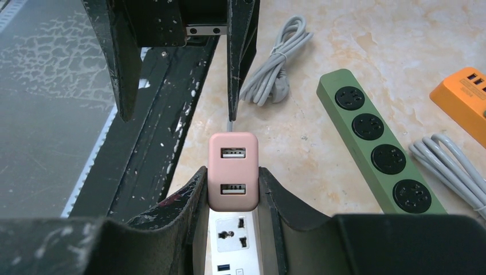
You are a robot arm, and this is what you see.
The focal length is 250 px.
If a radar at the camera scanned the scene, which of the plug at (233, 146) or the green power strip at (400, 189) would give the longer echo delay? the green power strip
An arrow in the image starts at the green power strip at (400, 189) and ends at the plug. Ignoring vertical movement, which way does it point, right or left? left
If the plug stays put and the green power strip at (400, 189) is nudged so they touch, which way is the green power strip at (400, 189) nudged, left or right, as the camera sees it? left
Which is nearer to bumping into the bottom border of the picture: the plug or the white power strip at (233, 236)? the white power strip
To stretch a string straight from the camera to one object, which needs the longer string, the green power strip at (400, 189) or the plug? the green power strip
Which side of the photo, top or bottom, should a crop start from so that the green power strip at (400, 189) disappears before the white power strip at (233, 236)? top
